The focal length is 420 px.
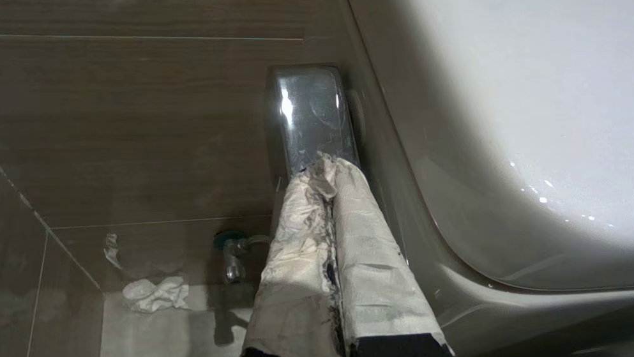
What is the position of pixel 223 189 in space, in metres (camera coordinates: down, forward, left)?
(0.013, 0.524, 0.120)

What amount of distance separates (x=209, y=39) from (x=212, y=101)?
0.228 feet

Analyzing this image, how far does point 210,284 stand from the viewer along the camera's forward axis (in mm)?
819

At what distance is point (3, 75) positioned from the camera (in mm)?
325

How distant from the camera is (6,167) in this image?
1.366 ft

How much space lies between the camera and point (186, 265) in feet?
2.351

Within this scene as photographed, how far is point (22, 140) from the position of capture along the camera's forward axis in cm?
38.9

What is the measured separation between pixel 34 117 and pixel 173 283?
0.476m

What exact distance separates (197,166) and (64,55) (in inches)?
7.33

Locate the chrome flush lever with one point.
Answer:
(309, 114)

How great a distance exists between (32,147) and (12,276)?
160 mm

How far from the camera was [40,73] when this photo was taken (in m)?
0.331

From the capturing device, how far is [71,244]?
0.582 meters

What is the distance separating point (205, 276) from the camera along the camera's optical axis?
30.43 inches

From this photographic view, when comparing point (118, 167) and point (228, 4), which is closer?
point (228, 4)

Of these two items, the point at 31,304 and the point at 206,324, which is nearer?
the point at 31,304

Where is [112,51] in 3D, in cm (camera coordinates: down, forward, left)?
(-10.2, 32.7, 16.4)

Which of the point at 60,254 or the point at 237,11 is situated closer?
the point at 237,11
